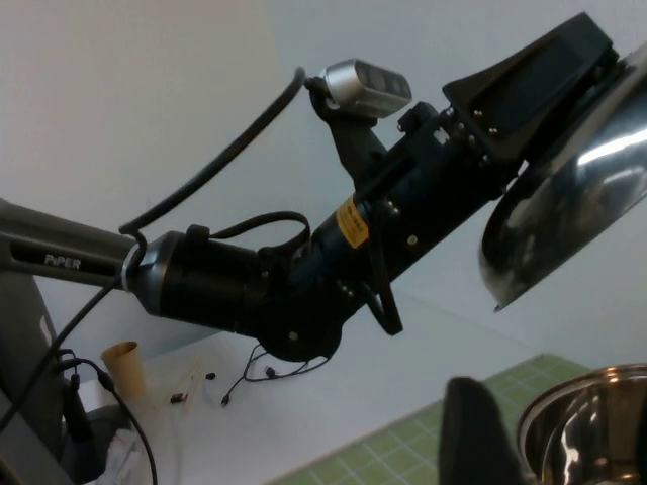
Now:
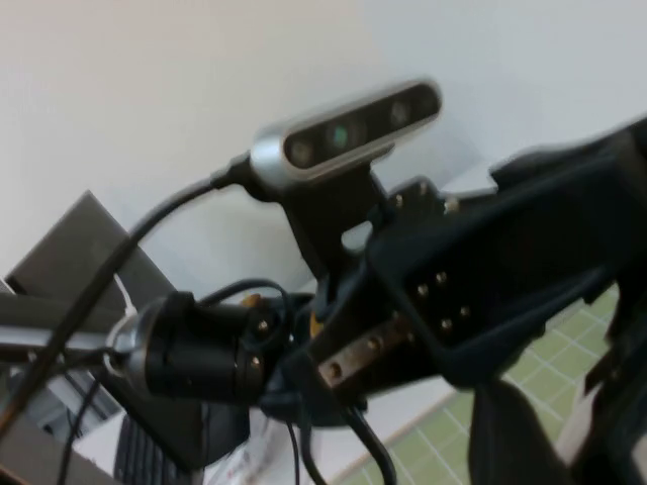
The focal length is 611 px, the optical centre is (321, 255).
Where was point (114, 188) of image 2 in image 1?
[39, 186]
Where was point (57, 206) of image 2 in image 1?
out of view
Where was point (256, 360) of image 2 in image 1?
moved
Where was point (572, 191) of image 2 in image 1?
moved
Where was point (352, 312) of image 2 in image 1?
moved
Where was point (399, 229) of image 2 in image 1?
moved
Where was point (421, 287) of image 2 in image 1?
moved
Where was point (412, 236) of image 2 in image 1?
moved
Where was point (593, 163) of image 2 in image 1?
moved
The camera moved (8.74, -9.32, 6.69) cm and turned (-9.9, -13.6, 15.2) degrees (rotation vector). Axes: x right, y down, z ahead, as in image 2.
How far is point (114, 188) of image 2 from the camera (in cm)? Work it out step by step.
In image 1: (39, 186)
Lens distortion: small
Without the rotation = (39, 186) rotated by (9.9, 13.6, -15.2) degrees = (174, 141)
Parallax in x = 174 - 114 = 60 px
Pixels from centre = 174 - 321 = -147 px
Depth = (focal length · move right - pixels from centre · move ahead) / parallax = (611 · 8.74 - (-147) · 6.69) / 60 = (5340.14 - (-983.43)) / 60 = 6323.57 / 60 = 105.4 cm
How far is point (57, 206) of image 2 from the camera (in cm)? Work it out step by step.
In image 1: out of view, so can't triangulate
Depth by eye ≈ 104.6 cm
